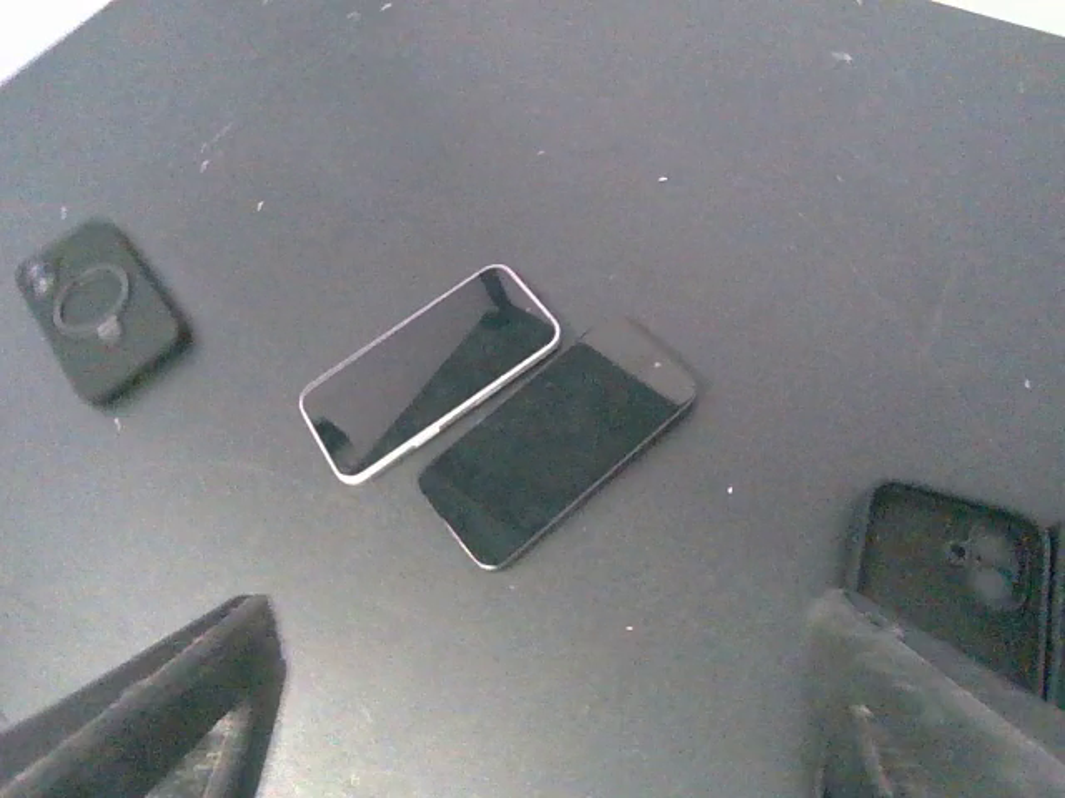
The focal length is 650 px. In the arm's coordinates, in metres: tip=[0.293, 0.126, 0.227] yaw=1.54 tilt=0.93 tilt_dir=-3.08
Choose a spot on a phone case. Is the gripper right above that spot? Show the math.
Phone case: pixel (108, 323)
Spot straight below the gripper: (605, 695)
Offset right in the picture ≈ -0.310 m
Offset up in the picture ≈ 0.221 m
Picture right, in the arm's axes = (cos(yaw), sin(yaw)) = (cos(1.54), sin(1.54)) = (0.031, 1.000)
Picture up, in the arm's axes = (-sin(yaw), cos(yaw)) = (-1.000, 0.031)
Move = offset right × picture right + offset up × picture up = -0.310 × (0.031, 1.000) + 0.221 × (-1.000, 0.031) = (-0.231, -0.303) m
Goal = tip + move = (0.293, 0.126) + (-0.231, -0.303) = (0.062, -0.177) m
Length of the move = √((-0.231)² + (-0.303)²) = 0.381 m
Lined up (within 0.02 m)? 0.381 ≥ 0.02, so no
